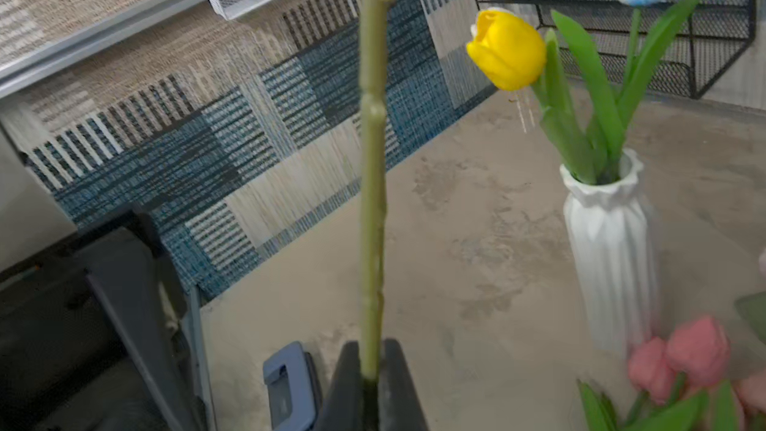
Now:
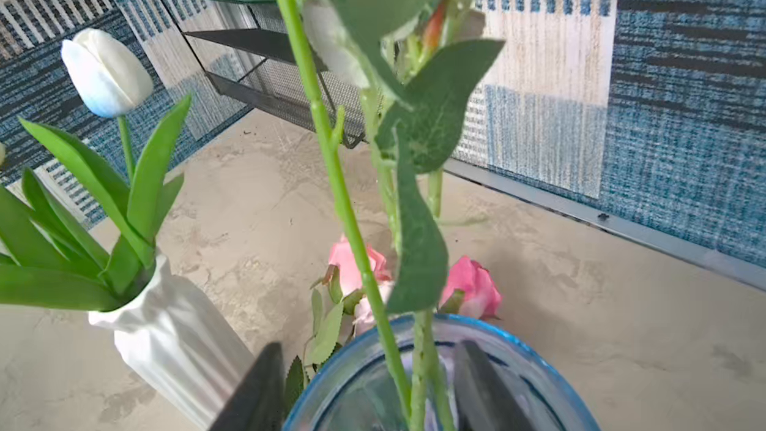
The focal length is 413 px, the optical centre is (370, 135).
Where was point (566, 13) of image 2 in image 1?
out of view
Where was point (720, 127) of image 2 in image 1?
out of view
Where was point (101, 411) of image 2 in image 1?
[460, 311]
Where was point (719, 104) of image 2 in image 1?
out of view
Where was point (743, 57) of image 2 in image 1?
out of view
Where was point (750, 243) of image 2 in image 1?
out of view
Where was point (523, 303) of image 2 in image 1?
out of view
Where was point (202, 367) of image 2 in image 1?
[647, 261]
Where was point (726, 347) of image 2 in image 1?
out of view
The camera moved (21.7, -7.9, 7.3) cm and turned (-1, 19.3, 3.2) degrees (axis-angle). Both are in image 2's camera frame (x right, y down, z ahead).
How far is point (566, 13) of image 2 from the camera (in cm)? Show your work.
In image 1: out of view, so can't triangulate
Depth by eye ≈ 37.6 cm
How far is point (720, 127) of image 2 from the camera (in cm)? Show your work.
In image 1: out of view, so can't triangulate
Depth by eye ≈ 33.9 cm
